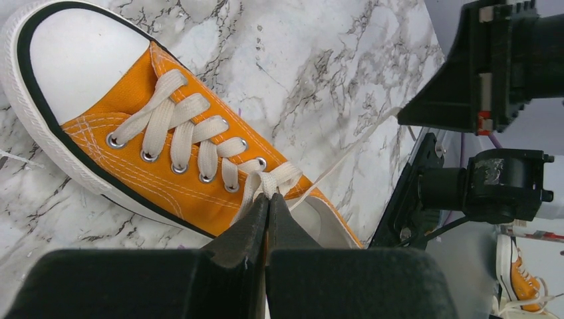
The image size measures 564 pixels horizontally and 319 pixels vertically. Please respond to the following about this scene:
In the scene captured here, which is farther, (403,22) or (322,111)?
(403,22)

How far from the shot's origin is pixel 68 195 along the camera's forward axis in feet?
0.530

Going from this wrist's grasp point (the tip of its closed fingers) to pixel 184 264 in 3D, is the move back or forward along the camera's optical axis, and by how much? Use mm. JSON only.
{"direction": "back", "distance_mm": 116}

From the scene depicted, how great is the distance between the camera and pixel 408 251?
35mm

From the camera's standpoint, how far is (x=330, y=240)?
0.242 meters

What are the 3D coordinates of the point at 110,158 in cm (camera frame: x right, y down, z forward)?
(-8.9, -0.2, 14.6)

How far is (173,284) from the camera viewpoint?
0.031 meters

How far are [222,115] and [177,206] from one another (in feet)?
0.198

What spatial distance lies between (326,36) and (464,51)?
0.142 meters

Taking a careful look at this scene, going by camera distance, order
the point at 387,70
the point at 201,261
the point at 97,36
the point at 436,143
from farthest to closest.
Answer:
the point at 436,143, the point at 387,70, the point at 97,36, the point at 201,261

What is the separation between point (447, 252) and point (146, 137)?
0.548 metres

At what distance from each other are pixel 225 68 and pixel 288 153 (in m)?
0.095

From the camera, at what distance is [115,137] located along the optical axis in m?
0.142

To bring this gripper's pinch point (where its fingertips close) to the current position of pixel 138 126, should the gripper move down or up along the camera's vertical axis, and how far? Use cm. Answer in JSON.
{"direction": "up", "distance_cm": 3.7}

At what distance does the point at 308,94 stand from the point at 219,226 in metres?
0.171

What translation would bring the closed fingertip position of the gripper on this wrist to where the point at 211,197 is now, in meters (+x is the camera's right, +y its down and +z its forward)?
(-0.037, 0.002, 0.026)

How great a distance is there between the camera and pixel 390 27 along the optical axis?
415mm

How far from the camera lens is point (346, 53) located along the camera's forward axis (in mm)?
340

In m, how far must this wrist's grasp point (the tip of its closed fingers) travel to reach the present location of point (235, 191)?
0.038

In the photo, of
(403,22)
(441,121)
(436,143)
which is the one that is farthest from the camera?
(436,143)

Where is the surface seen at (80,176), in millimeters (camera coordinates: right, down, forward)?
(-106, 7, 147)

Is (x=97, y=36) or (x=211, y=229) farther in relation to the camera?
(x=211, y=229)

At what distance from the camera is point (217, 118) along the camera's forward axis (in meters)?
0.166

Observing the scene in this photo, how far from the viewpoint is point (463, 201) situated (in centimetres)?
37.3

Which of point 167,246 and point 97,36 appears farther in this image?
point 167,246

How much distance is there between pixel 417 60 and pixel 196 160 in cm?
43.9

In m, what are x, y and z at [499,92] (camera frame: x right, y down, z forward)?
(0.157, -0.052, 0.209)
